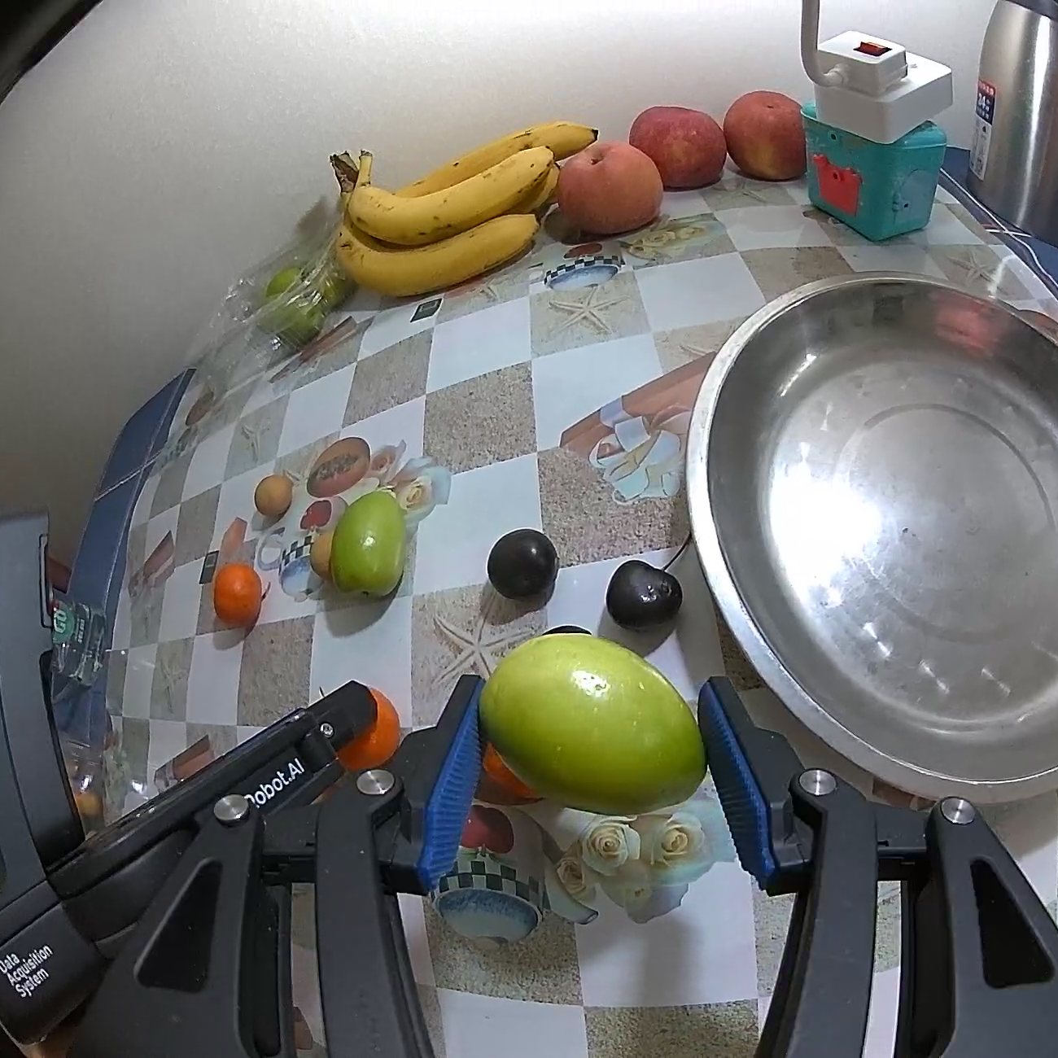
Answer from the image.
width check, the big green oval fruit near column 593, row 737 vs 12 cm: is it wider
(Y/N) N
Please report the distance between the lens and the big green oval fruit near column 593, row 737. 9.4 cm
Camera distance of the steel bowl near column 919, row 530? 17.3 cm
